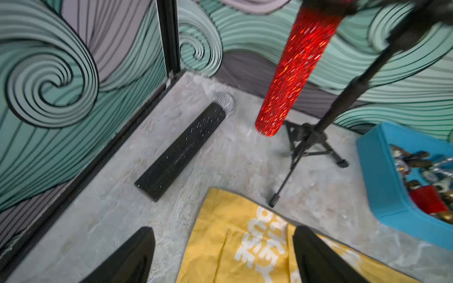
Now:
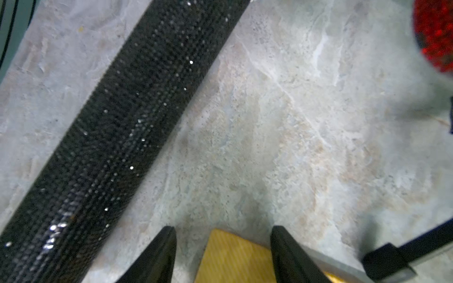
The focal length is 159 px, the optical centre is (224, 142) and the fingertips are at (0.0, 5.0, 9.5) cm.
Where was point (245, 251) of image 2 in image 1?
[222, 193]
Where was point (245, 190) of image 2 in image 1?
[222, 175]
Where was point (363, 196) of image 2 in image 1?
[267, 180]
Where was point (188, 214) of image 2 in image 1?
[200, 181]
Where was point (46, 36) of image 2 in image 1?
[153, 120]
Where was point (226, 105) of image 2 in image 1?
[216, 146]
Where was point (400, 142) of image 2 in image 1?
[279, 163]
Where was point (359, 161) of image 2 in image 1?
[265, 169]
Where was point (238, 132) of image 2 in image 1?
[221, 155]
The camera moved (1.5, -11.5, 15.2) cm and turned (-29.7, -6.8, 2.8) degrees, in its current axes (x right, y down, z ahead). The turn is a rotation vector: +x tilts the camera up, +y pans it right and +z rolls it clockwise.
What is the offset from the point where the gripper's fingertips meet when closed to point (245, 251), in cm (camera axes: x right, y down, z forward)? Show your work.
Same point in image 1: (222, 193)
Lens distortion: small
Without the rotation = (222, 193) rotated by (29.7, 6.8, -2.8) degrees = (242, 108)
Disparity in y = 108 - 251 = -143 px
Pixels from centre = 108 - 142 = -34 px
Depth = (focal length × move down - pixels from centre × move ahead) / disparity = (159 × (-11.5) - (-34) × 15.2) / (-143) = (-1828.5 - (-516.8)) / (-143) = -1311.7 / (-143) = 9.2 cm
Right of the camera ≈ 1.2 cm
Down from the camera ≈ 5.9 cm
From the fingertips = (right, down, depth) - fingertips = (1.2, 5.9, 9.2) - (0.0, 5.0, 9.5) = (1.2, 0.9, -0.3) cm
Between the fingers? yes
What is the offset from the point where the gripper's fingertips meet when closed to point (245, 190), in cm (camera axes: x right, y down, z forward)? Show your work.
Same point in image 1: (222, 175)
Lens distortion: small
Without the rotation = (222, 175) rotated by (29.7, 6.8, -2.8) degrees = (241, 90)
Disparity in y = 90 - 190 = -100 px
Pixels from centre = 90 - 142 = -52 px
Depth = (focal length × move down - pixels from centre × move ahead) / disparity = (159 × (-11.5) - (-52) × 15.2) / (-100) = (-1828.5 - (-790.4)) / (-100) = -1038.1 / (-100) = 10.4 cm
Right of the camera = (x - centre x) × depth / focal length = (245 - 224) × 10.4 / 159 = 1.4 cm
Down from the camera = (y - centre y) × depth / focal length = (190 - 142) × 10.4 / 159 = 3.1 cm
From the fingertips = (right, down, depth) - fingertips = (1.4, 3.1, 10.4) - (0.0, 5.0, 9.5) = (1.4, -1.9, 0.9) cm
Between the fingers? no
